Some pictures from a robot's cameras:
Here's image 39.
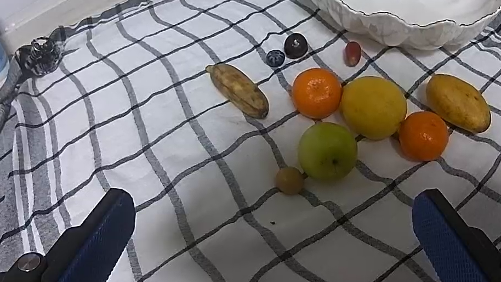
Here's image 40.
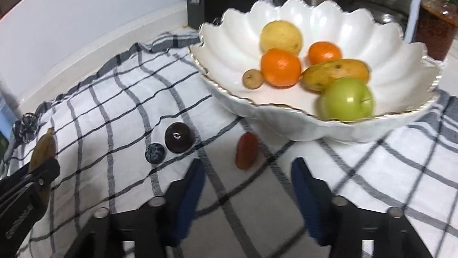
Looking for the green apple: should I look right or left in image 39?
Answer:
right
